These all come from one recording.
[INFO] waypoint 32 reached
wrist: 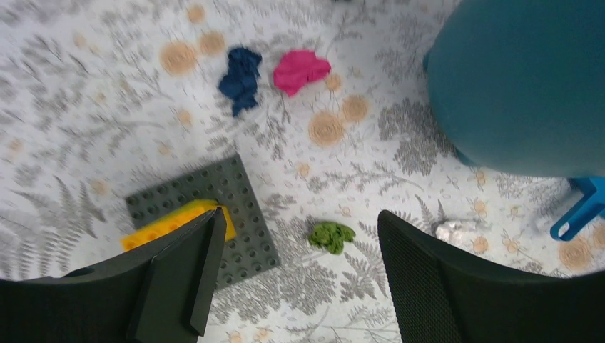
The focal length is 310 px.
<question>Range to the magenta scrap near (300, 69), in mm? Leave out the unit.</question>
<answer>325</answer>
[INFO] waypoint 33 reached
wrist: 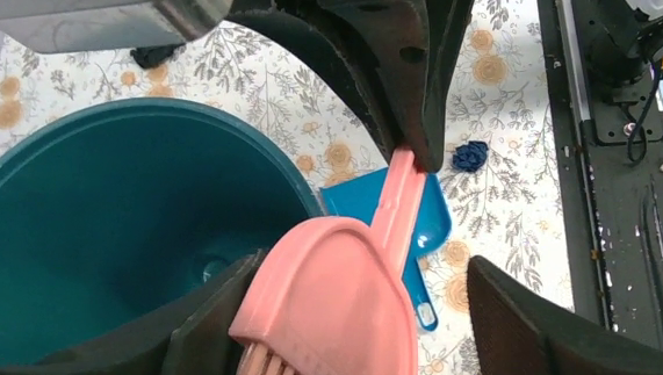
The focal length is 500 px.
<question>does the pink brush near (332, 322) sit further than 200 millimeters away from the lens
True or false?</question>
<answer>false</answer>
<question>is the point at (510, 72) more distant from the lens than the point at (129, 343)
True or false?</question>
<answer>true</answer>
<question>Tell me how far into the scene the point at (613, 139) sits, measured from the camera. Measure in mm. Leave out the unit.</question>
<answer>515</answer>
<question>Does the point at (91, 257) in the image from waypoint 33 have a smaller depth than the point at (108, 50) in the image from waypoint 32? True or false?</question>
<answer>false</answer>
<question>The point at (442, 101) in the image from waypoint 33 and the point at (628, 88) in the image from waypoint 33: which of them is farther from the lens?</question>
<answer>point at (628, 88) in the image from waypoint 33</answer>
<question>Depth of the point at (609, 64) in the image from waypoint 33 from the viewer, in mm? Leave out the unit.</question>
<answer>511</answer>
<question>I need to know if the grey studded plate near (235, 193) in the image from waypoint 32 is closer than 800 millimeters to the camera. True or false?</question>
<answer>true</answer>
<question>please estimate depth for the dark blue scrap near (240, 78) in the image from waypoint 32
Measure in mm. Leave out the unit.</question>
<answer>329</answer>
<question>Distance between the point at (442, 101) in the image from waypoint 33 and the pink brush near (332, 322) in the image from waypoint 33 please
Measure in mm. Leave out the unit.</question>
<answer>104</answer>
